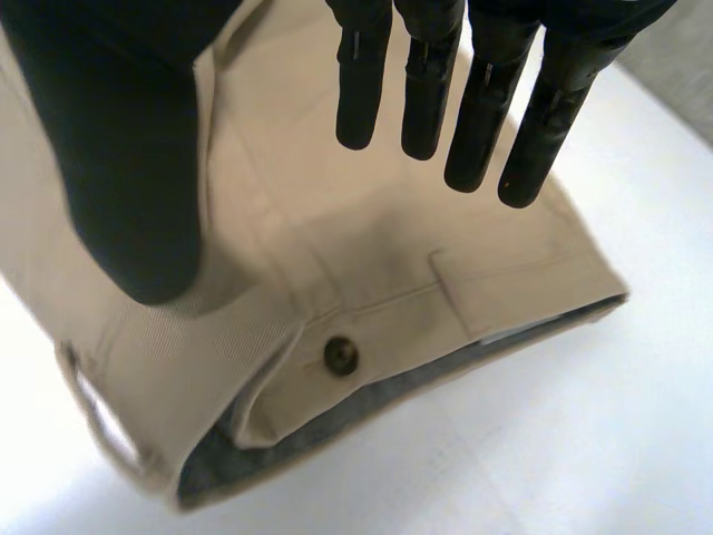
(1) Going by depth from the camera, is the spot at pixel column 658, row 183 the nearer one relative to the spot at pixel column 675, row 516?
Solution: no
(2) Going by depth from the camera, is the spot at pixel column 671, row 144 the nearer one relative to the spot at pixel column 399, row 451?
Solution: no
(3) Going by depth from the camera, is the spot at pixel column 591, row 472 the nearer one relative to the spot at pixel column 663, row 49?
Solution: yes
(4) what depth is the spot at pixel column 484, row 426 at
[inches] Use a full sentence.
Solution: The distance from the camera to the spot at pixel column 484, row 426 is 9.4 in.
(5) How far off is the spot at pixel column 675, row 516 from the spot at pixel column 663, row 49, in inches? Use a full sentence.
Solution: The Euclidean distance from the spot at pixel column 663, row 49 to the spot at pixel column 675, row 516 measures 21.7 in.
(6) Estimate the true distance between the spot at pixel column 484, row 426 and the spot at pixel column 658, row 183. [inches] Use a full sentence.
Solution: Measured point to point, the spot at pixel column 484, row 426 and the spot at pixel column 658, row 183 are 15.2 in apart.
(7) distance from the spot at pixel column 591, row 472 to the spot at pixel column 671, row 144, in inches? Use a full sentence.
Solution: The spot at pixel column 591, row 472 and the spot at pixel column 671, row 144 are 18.0 in apart.
